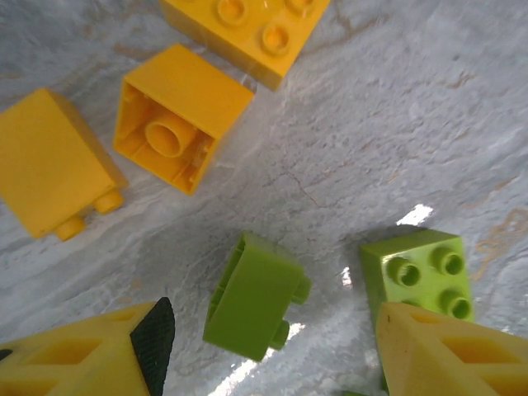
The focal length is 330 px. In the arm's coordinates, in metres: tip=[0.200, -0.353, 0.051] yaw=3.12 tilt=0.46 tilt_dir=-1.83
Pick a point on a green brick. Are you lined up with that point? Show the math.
Green brick: at (262, 280)
Spot straight below the gripper: (271, 317)
Gap right in the image ~ -0.002 m
Gap up in the image ~ 0.011 m
Image right, in the arm's axes = (cos(yaw), sin(yaw)) = (cos(3.12), sin(3.12)) = (-1.000, 0.022)
Image up, in the arm's axes = (-sin(yaw), cos(yaw)) = (-0.022, -1.000)
Move = gap right * image right + gap up * image up = -0.002 * (-1.000, 0.022) + 0.011 * (-0.022, -1.000) = (0.002, -0.011) m
Target = tip + move = (0.200, -0.353) + (0.002, -0.011) = (0.202, -0.364) m
Distance to move = sqrt(0.002**2 + (-0.011)**2) = 0.011 m
Lined up (within 0.02 m)? 0.011 < 0.02, so yes
